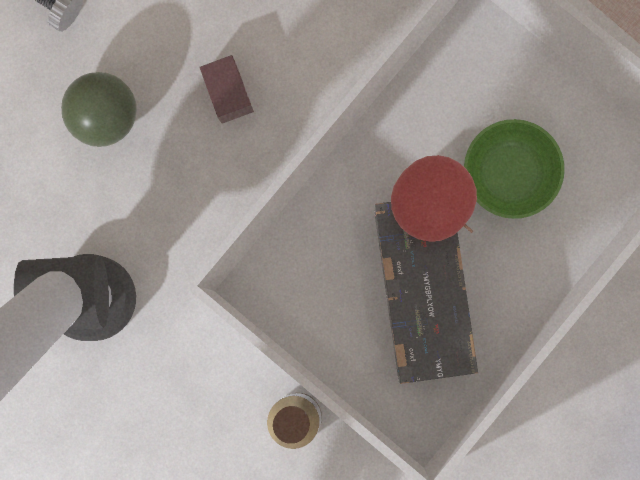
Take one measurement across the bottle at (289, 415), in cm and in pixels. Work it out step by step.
Real span ≈ 4.3 cm
Edges: (276, 402), (312, 438)
Apparent span = √((312 − 276)² + (438 − 402)²) = 51 px
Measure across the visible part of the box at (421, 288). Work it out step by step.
Real span ≈ 6.7 cm
Edges: (386, 294), (464, 283)
Apparent span = √((464 − 386)² + (294 − 283)²) = 79 px
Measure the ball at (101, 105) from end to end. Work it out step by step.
Real span ≈ 6.5 cm
Edges: (72, 135), (124, 83)
Apparent span = √((124 − 72)² + (135 − 83)²) = 74 px
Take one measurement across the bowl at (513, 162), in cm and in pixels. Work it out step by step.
Real span ≈ 8.8 cm
Edges: (499, 121), (532, 214)
Apparent span = √((532 − 499)² + (214 − 121)²) = 99 px
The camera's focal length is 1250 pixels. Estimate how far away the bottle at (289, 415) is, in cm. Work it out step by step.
Distance = focal length × real span / apparent span = 1250 × 4.3 / 51 = 105.4 cm
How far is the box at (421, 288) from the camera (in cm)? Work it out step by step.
Distance = focal length × real span / apparent span = 1250 × 6.7 / 79 = 106.0 cm
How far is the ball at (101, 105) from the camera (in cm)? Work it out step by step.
Distance = focal length × real span / apparent span = 1250 × 6.5 / 74 = 109.8 cm
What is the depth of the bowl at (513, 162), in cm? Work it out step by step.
Distance = focal length × real span / apparent span = 1250 × 8.8 / 99 = 111.1 cm
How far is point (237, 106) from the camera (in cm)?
110.9
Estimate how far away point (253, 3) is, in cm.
115.1
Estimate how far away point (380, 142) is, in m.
1.13
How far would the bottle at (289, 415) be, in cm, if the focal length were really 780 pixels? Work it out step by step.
Distance = focal length × real span / apparent span = 780 × 4.3 / 51 = 65.8 cm
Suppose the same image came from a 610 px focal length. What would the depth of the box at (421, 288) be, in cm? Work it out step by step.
Distance = focal length × real span / apparent span = 610 × 6.7 / 79 = 51.7 cm
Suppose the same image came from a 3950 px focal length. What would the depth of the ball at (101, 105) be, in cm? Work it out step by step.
Distance = focal length × real span / apparent span = 3950 × 6.5 / 74 = 347.0 cm
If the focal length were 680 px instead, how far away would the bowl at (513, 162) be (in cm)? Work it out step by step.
Distance = focal length × real span / apparent span = 680 × 8.8 / 99 = 60.4 cm
